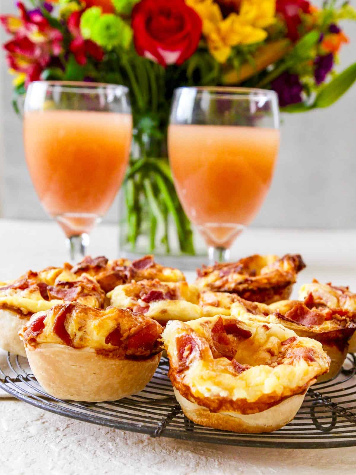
How long do you think the glass rim at 229,90 is? Use cm. Answer: approx. 7.6 centimetres
Would you mind estimating how wide the glass of grapefruit juice at 76,152 is? Use cm. Answer: approx. 8.2 centimetres
Width across the green flower stem at 171,207, please. Use cm. Answer: approx. 0.6 centimetres
Work out how far the mini quiche at 241,372 is from the camera's viewpoint. Use cm. Answer: approx. 50.6 centimetres
